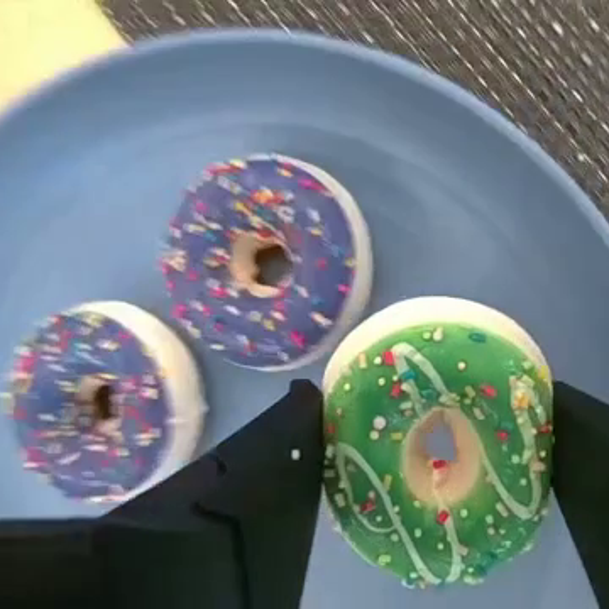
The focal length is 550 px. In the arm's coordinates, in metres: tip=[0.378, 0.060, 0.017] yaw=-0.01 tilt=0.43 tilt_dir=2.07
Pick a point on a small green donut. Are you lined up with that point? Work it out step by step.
Small green donut: at (437, 364)
Spot straight below the gripper: (432, 402)
Offset right in the image ≈ 0.002 m
Offset up in the image ≈ 0.008 m
Image right, in the arm's axes = (cos(yaw), sin(yaw)) = (cos(-0.01), sin(-0.01)) = (1.000, -0.010)
Image up, in the arm's axes = (-sin(yaw), cos(yaw)) = (0.010, 1.000)
Move = offset right × image right + offset up × image up = 0.002 × (1.000, -0.010) + 0.008 × (0.010, 1.000) = (0.002, 0.008) m
New position = tip + move = (0.378, 0.060) + (0.002, 0.008) = (0.380, 0.068) m
Length of the move = √(0.002² + 0.008²) = 0.008 m
Lined up (within 0.02 m)? 0.008 < 0.02, so yes
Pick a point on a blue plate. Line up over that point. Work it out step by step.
Blue plate: at (31, 234)
Spot straight below the gripper: (432, 402)
Offset right in the image ≈ -0.106 m
Offset up in the image ≈ 0.038 m
Image right, in the arm's axes = (cos(yaw), sin(yaw)) = (cos(-0.01), sin(-0.01)) = (1.000, -0.010)
Image up, in the arm's axes = (-sin(yaw), cos(yaw)) = (0.010, 1.000)
Move = offset right × image right + offset up × image up = -0.106 × (1.000, -0.010) + 0.038 × (0.010, 1.000) = (-0.106, 0.039) m
New position = tip + move = (0.378, 0.060) + (-0.106, 0.039) = (0.272, 0.099) m
Length of the move = √((-0.106)² + 0.039²) = 0.113 m
Already lined up (within 0.02 m)? 0.113 ≥ 0.02, so no
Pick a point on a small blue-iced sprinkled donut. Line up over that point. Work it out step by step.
Small blue-iced sprinkled donut: at (268, 205)
Spot straight below the gripper: (432, 402)
Offset right in the image ≈ -0.037 m
Offset up in the image ≈ 0.041 m
Image right, in the arm's axes = (cos(yaw), sin(yaw)) = (cos(-0.01), sin(-0.01)) = (1.000, -0.010)
Image up, in the arm's axes = (-sin(yaw), cos(yaw)) = (0.010, 1.000)
Move = offset right × image right + offset up × image up = -0.037 × (1.000, -0.010) + 0.041 × (0.010, 1.000) = (-0.037, 0.041) m
New position = tip + move = (0.378, 0.060) + (-0.037, 0.041) = (0.341, 0.101) m
Length of the move = √((-0.037)² + 0.041²) = 0.055 m
Already lined up (within 0.02 m)? 0.055 ≥ 0.02, so no
